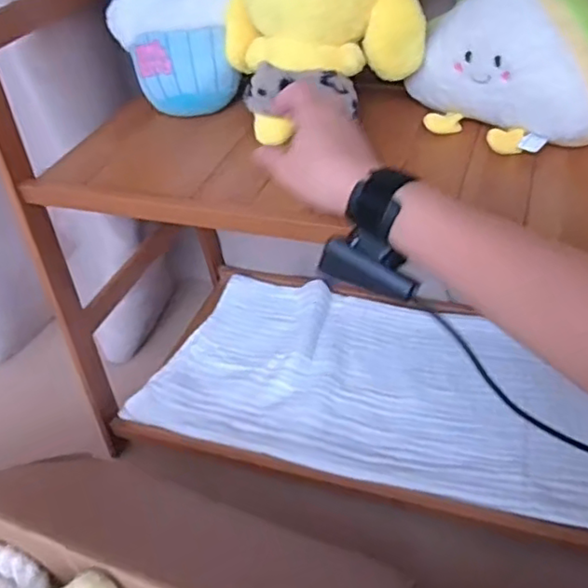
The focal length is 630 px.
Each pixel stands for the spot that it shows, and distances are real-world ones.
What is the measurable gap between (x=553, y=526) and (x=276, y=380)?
0.383m

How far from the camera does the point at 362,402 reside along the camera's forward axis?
0.830 m

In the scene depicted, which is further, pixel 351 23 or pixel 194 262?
pixel 194 262

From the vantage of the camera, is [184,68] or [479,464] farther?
[479,464]

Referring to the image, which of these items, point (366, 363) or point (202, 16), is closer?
point (202, 16)

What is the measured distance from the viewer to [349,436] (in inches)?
31.05

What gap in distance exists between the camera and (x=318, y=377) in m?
0.867

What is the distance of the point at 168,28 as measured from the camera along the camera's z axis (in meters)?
0.648

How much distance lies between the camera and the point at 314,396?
0.846m

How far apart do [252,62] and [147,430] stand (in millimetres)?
476

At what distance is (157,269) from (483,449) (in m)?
0.578

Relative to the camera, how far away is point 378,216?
1.293ft

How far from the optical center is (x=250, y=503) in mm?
818

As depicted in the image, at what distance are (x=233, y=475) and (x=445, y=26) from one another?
58.1 centimetres

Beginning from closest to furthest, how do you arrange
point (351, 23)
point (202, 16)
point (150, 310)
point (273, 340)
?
1. point (351, 23)
2. point (202, 16)
3. point (273, 340)
4. point (150, 310)

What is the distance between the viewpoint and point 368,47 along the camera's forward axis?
58.2 cm

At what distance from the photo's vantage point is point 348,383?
85.4 centimetres

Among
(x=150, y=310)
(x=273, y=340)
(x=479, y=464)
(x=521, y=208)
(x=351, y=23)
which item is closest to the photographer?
(x=521, y=208)

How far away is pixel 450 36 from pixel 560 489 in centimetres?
49.3

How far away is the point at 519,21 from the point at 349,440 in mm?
511

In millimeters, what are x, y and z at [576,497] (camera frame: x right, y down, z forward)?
(304, 217, 679)

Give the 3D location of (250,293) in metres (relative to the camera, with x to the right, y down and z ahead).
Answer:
(-0.067, -0.004, 1.008)

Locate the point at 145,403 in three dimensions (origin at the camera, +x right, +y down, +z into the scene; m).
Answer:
(-0.188, 0.138, 0.860)
